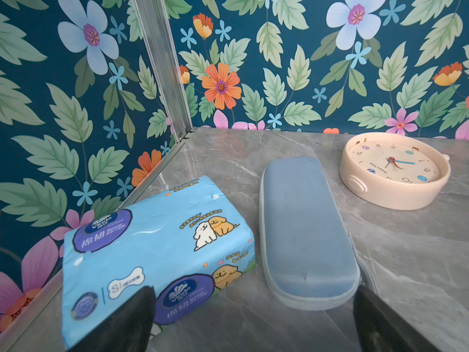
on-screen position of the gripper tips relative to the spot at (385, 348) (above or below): above
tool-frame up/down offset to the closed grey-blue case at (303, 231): 3.3 cm down
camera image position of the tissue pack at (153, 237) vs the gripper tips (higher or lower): higher
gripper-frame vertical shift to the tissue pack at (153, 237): 2.8 cm down
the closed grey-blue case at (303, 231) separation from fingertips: 10.1 cm
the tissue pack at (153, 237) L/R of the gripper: left
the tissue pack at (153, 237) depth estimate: 17.0 cm
